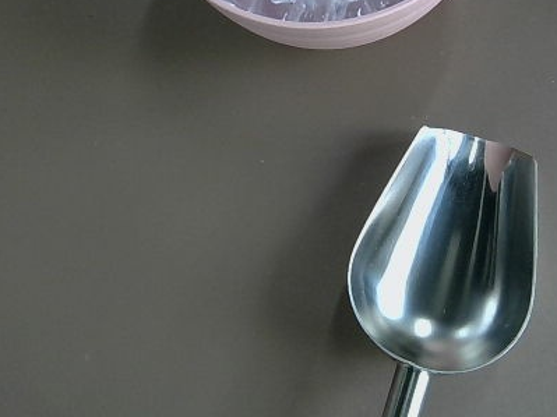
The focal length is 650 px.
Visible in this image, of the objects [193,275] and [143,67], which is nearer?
[193,275]

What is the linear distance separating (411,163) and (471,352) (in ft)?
0.361

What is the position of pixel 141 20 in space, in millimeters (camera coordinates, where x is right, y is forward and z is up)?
(-94, 448, 130)

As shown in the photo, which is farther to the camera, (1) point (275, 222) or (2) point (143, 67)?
(2) point (143, 67)

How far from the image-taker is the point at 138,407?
0.397m

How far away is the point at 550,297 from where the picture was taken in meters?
0.366

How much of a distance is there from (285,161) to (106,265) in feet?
0.426

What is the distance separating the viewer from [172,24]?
0.443 meters

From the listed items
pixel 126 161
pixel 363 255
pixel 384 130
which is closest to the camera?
pixel 363 255

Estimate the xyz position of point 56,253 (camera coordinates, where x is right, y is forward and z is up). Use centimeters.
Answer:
(-14.0, 42.6, -2.8)

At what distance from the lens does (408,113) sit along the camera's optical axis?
1.320 feet

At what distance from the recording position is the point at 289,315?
0.391 meters

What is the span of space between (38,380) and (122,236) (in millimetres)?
99

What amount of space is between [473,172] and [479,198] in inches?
0.71

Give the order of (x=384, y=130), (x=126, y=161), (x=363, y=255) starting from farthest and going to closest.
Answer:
(x=126, y=161)
(x=384, y=130)
(x=363, y=255)

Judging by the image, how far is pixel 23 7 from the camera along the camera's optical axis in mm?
465

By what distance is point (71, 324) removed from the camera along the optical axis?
41.5cm

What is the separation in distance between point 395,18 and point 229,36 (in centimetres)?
14.1

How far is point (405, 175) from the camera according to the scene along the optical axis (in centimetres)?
36.8

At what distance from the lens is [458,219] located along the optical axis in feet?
1.196

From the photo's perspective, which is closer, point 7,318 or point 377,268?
point 377,268

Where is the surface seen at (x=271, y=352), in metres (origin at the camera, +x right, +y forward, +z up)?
(-0.004, 0.389, -0.085)

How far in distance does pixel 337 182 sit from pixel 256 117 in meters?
0.069
